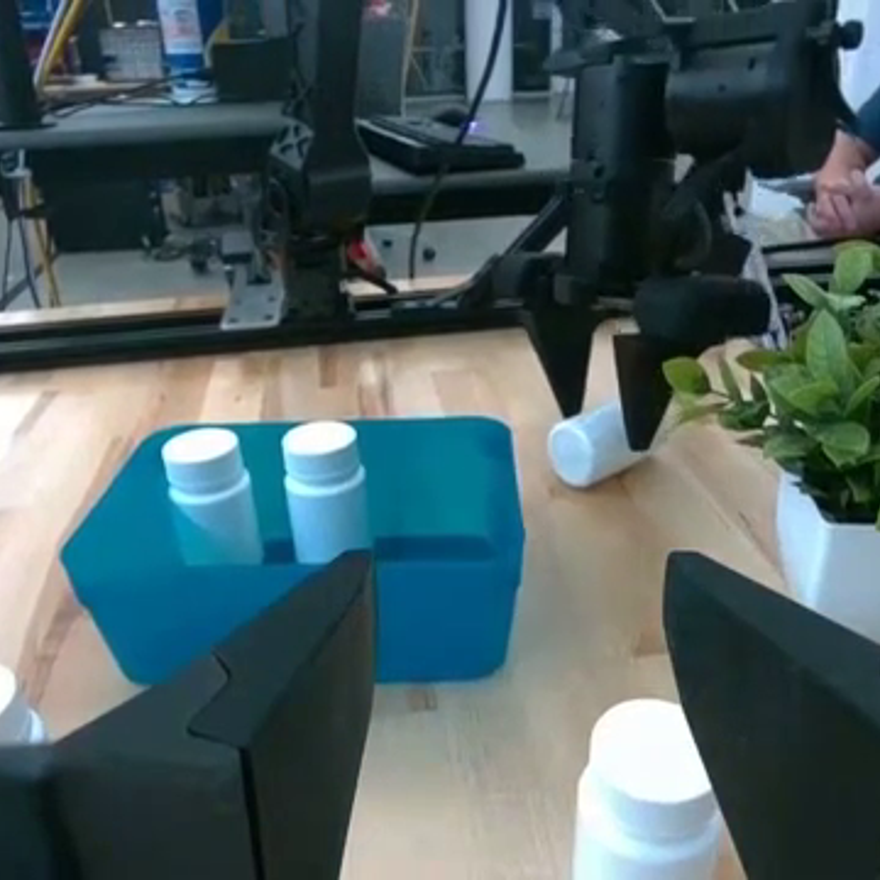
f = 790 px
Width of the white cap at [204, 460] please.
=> Approx. 3.5 cm
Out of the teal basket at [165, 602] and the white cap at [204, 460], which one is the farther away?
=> The white cap
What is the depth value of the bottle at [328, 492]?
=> Approx. 37.6 cm
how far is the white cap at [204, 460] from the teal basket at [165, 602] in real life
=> Approx. 7.8 cm
